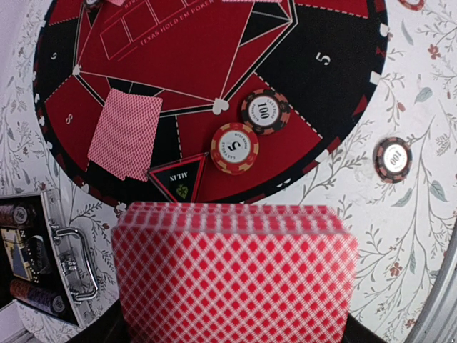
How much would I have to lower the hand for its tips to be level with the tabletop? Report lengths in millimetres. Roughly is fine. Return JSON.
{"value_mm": 136}
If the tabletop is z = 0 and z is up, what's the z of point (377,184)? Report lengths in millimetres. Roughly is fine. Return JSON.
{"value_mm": 0}
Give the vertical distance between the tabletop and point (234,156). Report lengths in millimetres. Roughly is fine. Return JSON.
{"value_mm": 26}
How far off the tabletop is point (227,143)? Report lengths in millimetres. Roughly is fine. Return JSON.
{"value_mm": 26}
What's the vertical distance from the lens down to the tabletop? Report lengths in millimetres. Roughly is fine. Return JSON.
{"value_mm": 224}
